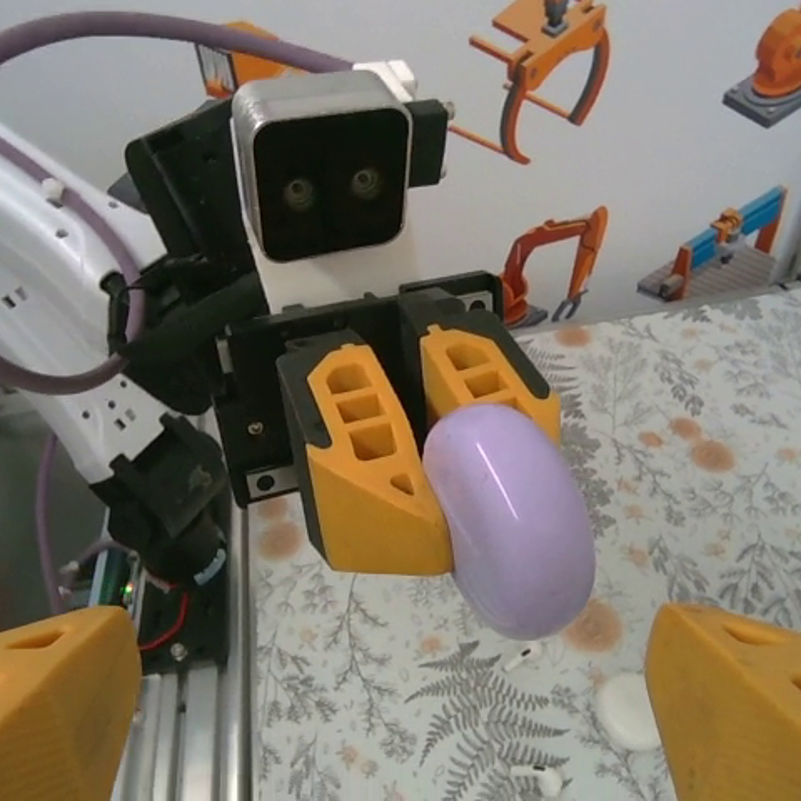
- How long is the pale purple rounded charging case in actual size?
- Roughly 46 mm.
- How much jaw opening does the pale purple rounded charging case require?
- Roughly 28 mm.
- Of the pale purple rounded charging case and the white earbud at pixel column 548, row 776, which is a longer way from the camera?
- The white earbud.
